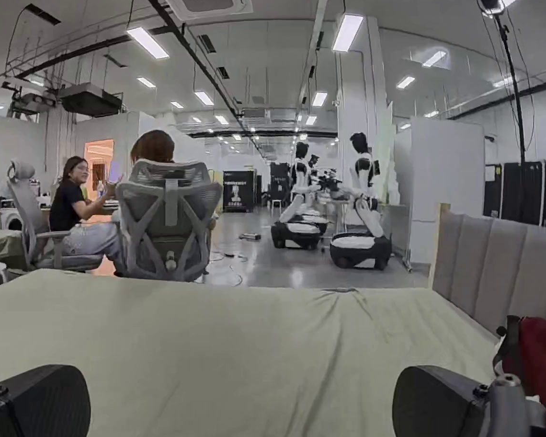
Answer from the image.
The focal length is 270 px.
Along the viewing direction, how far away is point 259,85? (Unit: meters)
7.782m.

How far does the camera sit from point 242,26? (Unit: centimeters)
566.4cm.

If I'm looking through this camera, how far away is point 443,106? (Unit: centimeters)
680.3cm.

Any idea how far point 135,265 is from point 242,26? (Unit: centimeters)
662.2cm.

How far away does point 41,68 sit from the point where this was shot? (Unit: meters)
3.673m.

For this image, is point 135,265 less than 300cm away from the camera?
Yes.

